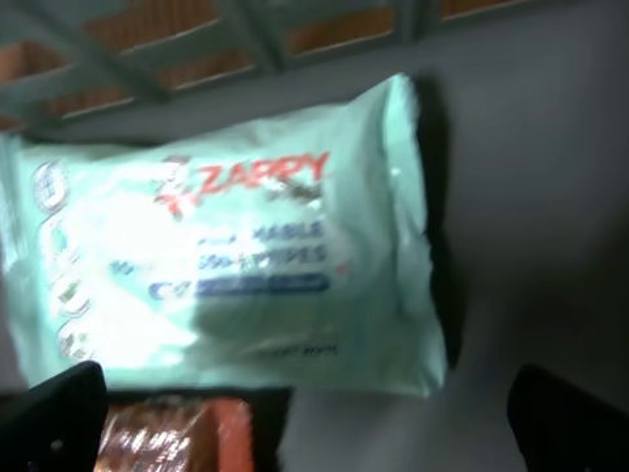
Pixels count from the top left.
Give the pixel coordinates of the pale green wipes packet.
(215,243)
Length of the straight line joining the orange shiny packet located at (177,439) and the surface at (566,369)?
4.2 inches
